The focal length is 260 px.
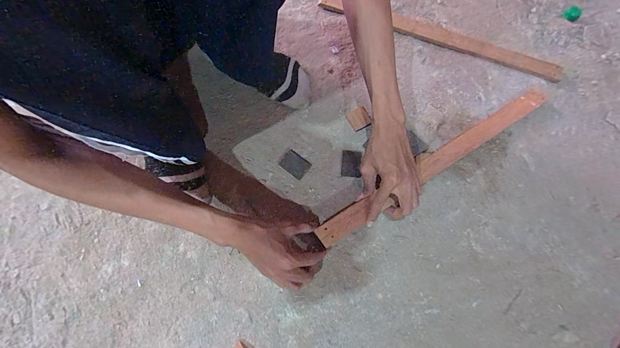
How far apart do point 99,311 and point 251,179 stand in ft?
1.056

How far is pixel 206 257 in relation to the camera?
43.6 centimetres

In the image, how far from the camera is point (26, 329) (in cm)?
42.8

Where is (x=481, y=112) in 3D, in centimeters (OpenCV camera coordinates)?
(33.0, -12.0, 51.1)

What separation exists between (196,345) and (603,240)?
0.672 m

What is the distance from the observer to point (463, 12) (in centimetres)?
58.5

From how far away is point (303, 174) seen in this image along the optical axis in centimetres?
48.0

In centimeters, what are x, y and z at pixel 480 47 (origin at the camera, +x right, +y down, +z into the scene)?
(35.4, -26.3, 55.0)

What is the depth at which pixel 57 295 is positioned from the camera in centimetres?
43.8

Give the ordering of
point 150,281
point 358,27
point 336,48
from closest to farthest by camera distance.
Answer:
point 358,27 → point 150,281 → point 336,48

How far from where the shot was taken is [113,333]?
1.385ft

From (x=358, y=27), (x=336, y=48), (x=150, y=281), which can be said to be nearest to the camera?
(x=358, y=27)

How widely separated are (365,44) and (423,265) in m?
0.355

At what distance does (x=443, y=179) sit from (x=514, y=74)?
277 mm

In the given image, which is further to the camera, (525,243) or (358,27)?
(525,243)

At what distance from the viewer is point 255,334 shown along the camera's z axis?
404mm

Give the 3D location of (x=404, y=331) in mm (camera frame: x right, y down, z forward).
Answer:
(145, 243, 406)

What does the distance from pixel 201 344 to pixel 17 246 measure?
371 millimetres

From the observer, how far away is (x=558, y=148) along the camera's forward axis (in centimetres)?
48.7

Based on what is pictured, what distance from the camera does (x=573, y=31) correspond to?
0.583 meters

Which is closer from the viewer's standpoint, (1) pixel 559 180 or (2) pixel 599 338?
(2) pixel 599 338

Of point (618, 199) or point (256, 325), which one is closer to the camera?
point (256, 325)

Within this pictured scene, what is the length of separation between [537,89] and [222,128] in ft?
2.027
